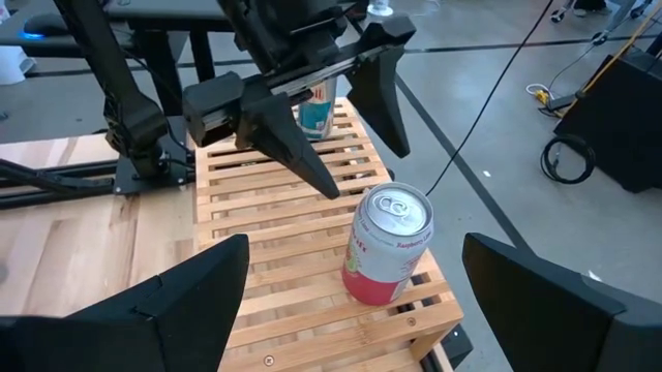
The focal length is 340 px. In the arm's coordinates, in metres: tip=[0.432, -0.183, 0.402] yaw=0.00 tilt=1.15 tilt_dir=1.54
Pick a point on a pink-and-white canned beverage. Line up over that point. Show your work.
Pink-and-white canned beverage: pixel (391, 226)
Where the gripper would land: below the image
Gap right in the image: about 0.047 m
Gap up in the image: about 0.100 m
Image right, in the arm's axes = (cos(yaw), sin(yaw)) = (cos(0.00), sin(0.00)) = (1.000, 0.000)
Image up, in the arm's axes = (-sin(yaw), cos(yaw)) = (0.000, 1.000)
Move = gap right * image right + gap up * image up = 0.047 * (1.000, 0.000) + 0.100 * (0.000, 1.000) = (0.047, 0.100) m
New position = tip + move = (0.432, -0.183) + (0.047, 0.100) = (0.479, -0.083) m
Distance to move = sqrt(0.047^2 + 0.100^2) = 0.110 m
Already lined up (within 0.02 m)? 0.110 >= 0.02, so no
